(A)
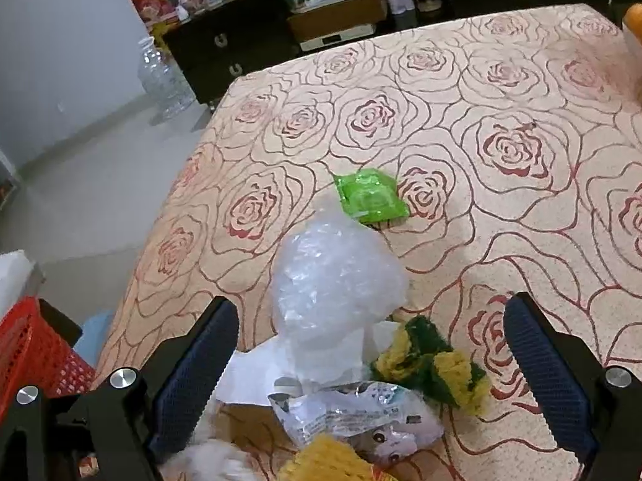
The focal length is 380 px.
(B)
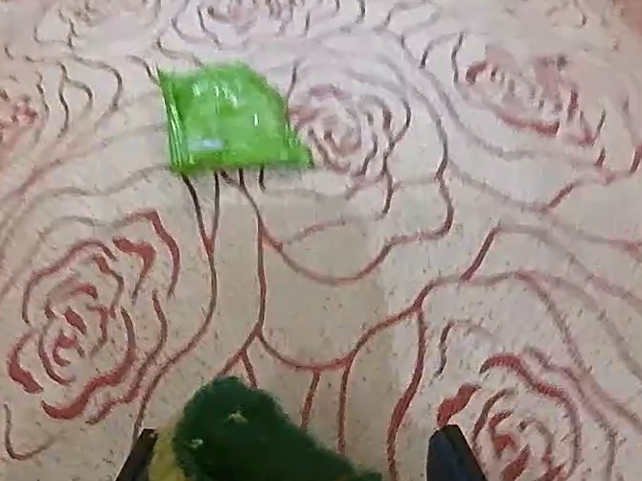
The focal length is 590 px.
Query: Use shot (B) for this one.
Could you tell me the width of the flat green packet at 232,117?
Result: Around 4.6 cm across.
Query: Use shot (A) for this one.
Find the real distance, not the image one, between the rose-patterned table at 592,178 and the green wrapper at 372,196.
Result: I get 18.4 cm.
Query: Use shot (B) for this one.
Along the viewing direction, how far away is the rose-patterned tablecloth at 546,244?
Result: The rose-patterned tablecloth at 546,244 sits about 18.7 cm away.
